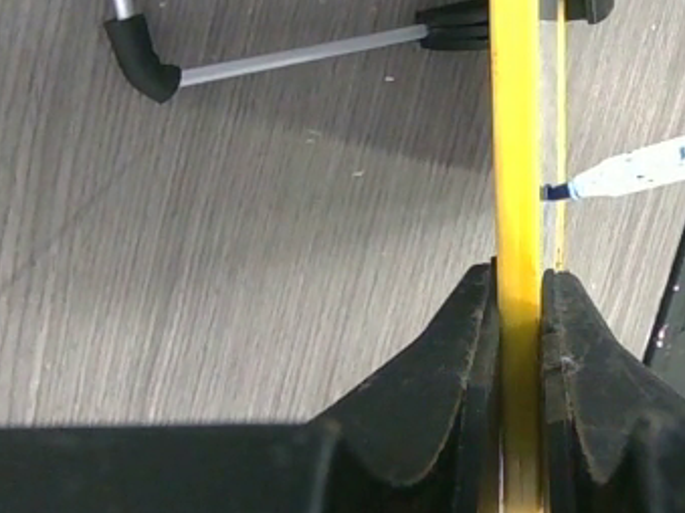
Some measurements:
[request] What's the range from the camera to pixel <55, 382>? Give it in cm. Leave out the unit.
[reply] 29.0
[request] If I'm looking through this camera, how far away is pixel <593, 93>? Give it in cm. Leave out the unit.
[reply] 34.2
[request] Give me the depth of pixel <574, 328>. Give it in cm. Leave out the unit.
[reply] 10.9
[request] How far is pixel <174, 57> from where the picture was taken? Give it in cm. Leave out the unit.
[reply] 27.1
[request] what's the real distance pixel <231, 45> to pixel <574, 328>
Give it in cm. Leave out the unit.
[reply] 19.4
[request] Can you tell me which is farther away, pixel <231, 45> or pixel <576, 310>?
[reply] pixel <231, 45>
